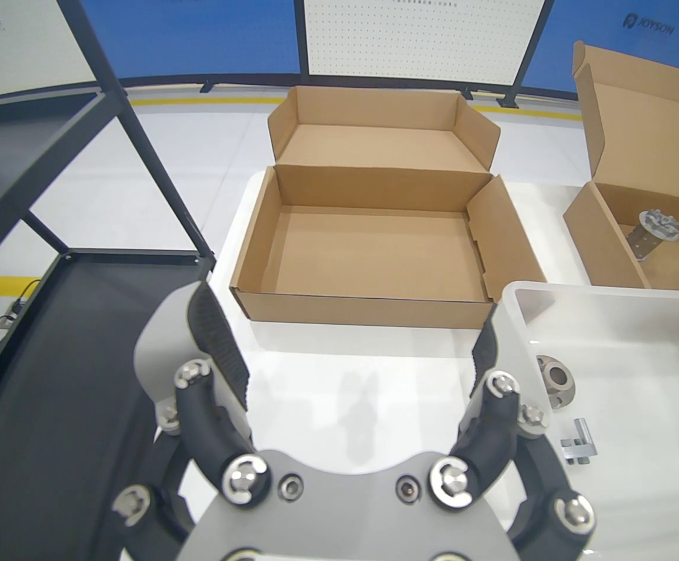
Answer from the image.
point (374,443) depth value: 25.1cm.
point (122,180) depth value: 132.6cm.
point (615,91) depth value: 41.0cm.
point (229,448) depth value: 6.9cm.
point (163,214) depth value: 121.2cm.
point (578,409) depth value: 27.2cm.
